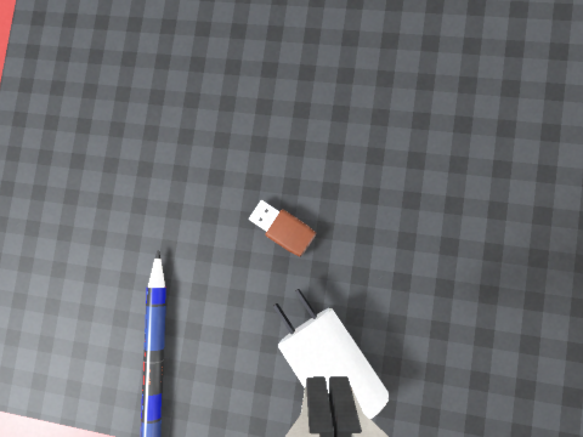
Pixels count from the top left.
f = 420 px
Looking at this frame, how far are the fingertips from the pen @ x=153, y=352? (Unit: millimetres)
approximately 114 mm
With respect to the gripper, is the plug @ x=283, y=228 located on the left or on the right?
left
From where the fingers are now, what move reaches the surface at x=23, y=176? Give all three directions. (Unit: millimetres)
165 mm to the left, 62 mm up, 119 mm forward
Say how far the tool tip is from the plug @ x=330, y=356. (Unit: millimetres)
approximately 50 mm
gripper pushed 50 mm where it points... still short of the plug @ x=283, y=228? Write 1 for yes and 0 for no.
1
